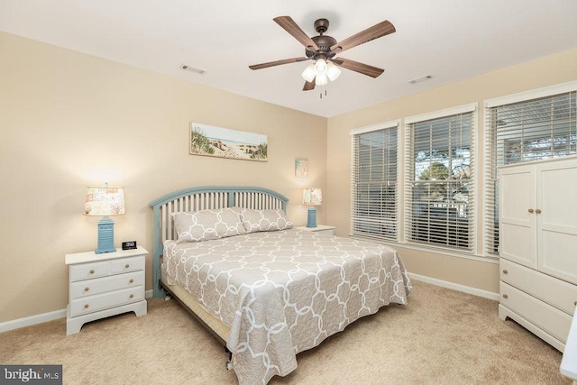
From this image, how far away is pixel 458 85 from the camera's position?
334 cm

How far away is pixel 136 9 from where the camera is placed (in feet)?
6.75

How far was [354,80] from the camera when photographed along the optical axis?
3.35 m

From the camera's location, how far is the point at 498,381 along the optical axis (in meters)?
1.73

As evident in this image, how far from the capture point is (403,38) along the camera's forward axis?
94.9 inches

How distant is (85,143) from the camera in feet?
8.89

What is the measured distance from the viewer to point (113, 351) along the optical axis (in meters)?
2.03

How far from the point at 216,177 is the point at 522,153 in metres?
3.62

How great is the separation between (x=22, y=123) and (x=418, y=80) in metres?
4.23

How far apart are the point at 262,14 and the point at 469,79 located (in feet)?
8.77

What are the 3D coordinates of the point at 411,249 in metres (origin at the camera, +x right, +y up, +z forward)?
(1.77, -0.82, 3.81)

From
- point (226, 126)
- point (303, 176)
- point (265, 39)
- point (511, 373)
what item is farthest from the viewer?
point (303, 176)

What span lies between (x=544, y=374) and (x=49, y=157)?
172 inches

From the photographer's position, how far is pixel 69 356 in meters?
1.95

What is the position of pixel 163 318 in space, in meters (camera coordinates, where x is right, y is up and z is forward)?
(-1.20, -1.21, 2.54)

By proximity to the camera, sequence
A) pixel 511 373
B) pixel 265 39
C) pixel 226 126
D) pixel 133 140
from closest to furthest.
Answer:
pixel 511 373 < pixel 265 39 < pixel 133 140 < pixel 226 126

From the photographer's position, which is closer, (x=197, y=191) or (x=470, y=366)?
(x=470, y=366)

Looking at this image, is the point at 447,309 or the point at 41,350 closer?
the point at 41,350

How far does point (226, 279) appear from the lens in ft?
5.96

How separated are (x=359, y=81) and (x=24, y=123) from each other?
3.53 metres

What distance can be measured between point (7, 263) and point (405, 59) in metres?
4.26

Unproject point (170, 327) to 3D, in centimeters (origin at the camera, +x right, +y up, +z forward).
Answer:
(-105, -121, 237)

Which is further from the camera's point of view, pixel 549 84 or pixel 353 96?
pixel 353 96
